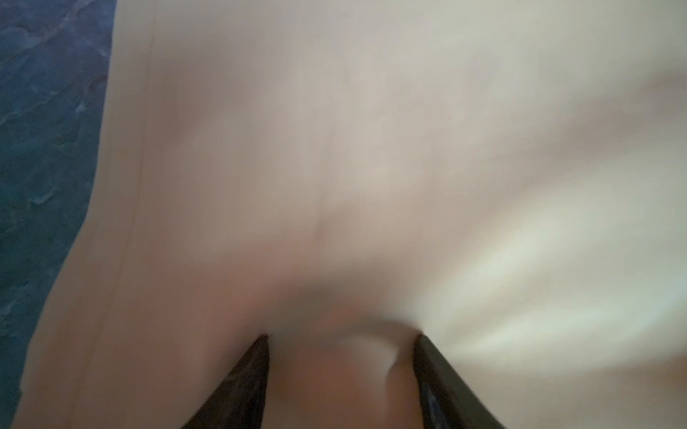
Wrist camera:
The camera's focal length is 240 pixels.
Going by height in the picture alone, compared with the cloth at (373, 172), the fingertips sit lower.
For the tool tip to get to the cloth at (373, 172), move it 0.014 meters right, 0.055 meters up and 0.040 meters forward.
